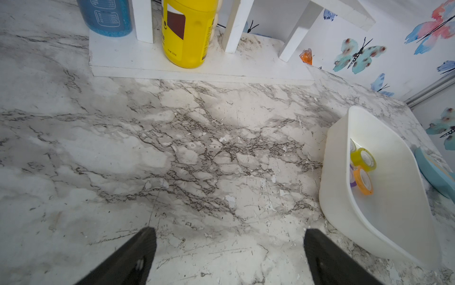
The blue jar on the left side of the tool? Answer: yep
The yellow bottle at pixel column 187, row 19, left of the hand or right of it? Answer: It's left for the yellow bottle.
Tell me how much farther the gripper must advance to line up with the white tiered stand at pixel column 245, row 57. Answer: That'd be 32.6 cm.
Are the gripper and the white tiered stand aligned to within 4.8 cm? Answer: nope
For the gripper to line up with the yellow bottle, what vertical move in the tool frame is needed? Answer: Target offset 13.0 cm up.
Along the approach vector, what's the offset from the TCP to the blue jar? Answer: Estimated 20.8 cm.
Does the end effector have to travel left to line up with the white storage box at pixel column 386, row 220? Answer: nope
Along the approach direction, how far is the yellow bottle past the fingertips? Answer: About 18.8 cm along the axis.
